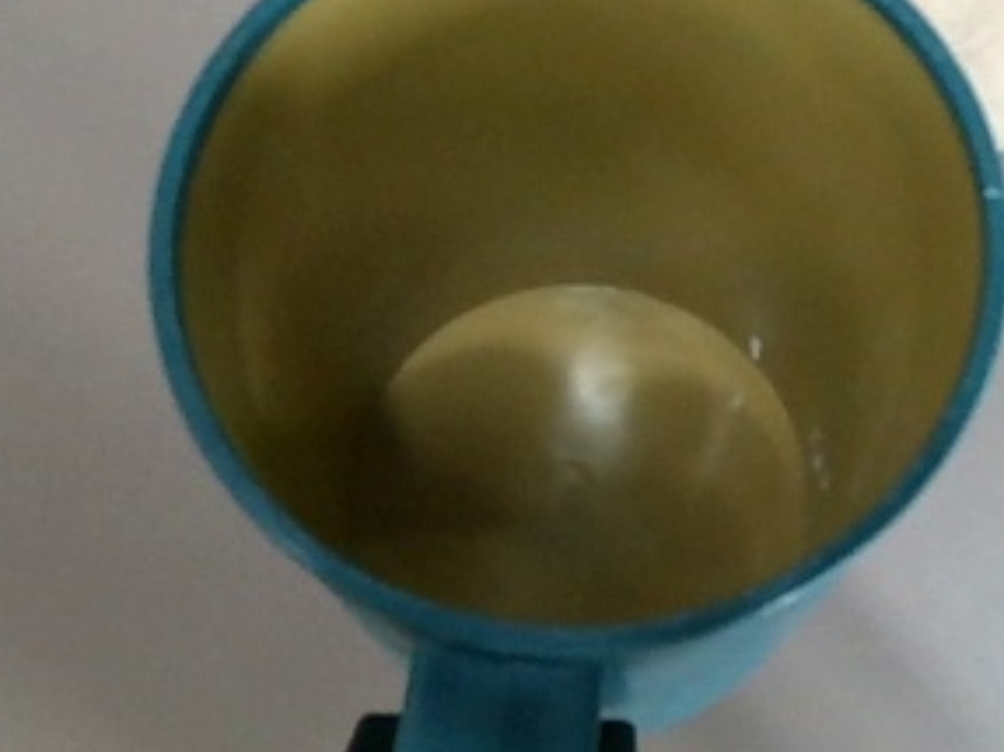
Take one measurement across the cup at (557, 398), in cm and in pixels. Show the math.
Actual span ≈ 7.4 cm
Edges: (183, 113), (814, 594)
Span in the image = √((814 - 183)² + (594 - 113)²) = 793 px
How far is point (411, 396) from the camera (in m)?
0.210
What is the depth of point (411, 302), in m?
0.199
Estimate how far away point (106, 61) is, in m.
0.510
